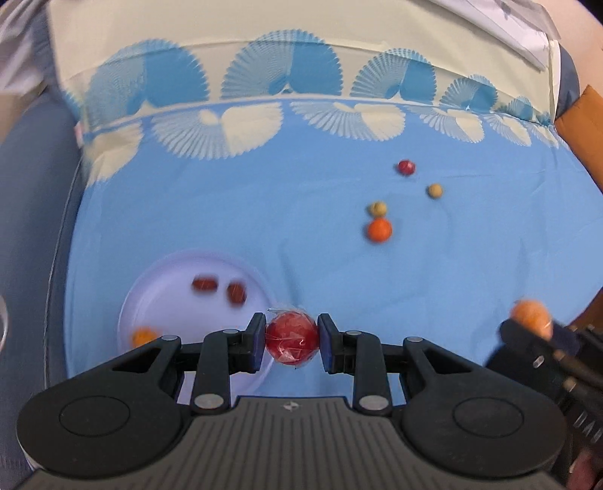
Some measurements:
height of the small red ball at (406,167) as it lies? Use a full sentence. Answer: In this pose, the height of the small red ball at (406,167) is 0.9 in.
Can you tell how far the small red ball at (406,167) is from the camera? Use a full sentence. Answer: The distance from the camera to the small red ball at (406,167) is 18.9 in.
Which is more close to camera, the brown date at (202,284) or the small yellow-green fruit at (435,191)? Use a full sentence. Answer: Checking the brown date at (202,284) against the small yellow-green fruit at (435,191), the one with less depth is the brown date.
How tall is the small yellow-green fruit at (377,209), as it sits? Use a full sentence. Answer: In this pose, the height of the small yellow-green fruit at (377,209) is 0.7 in.
